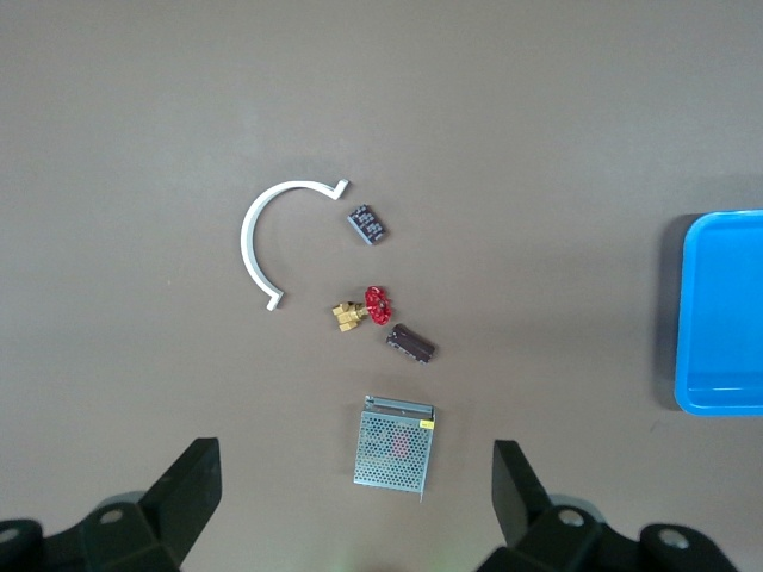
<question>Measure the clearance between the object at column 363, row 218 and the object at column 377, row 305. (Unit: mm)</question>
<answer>55</answer>
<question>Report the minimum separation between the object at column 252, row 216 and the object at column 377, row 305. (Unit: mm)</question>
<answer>70</answer>
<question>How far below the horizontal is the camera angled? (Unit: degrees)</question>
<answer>79</answer>
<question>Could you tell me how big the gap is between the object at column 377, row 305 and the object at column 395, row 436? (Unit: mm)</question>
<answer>106</answer>
